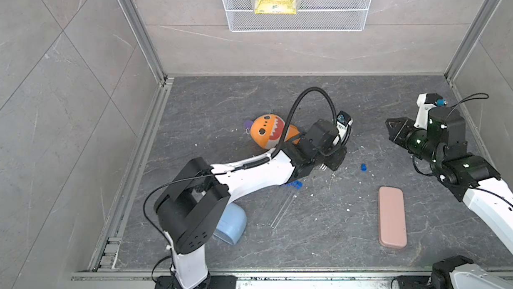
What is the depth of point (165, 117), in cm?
111.1
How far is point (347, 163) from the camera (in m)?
0.985
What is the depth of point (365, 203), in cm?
90.5
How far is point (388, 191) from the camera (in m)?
0.904
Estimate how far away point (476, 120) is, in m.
1.137
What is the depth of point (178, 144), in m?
1.033
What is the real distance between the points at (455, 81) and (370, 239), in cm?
79.0
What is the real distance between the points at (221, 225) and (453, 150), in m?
0.564
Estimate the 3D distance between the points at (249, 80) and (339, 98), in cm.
36.8
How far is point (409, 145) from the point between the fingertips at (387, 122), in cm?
12.1
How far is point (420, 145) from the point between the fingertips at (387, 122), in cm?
15.1
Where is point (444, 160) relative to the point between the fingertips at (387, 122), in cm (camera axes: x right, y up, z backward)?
4.2, -6.0, 21.1
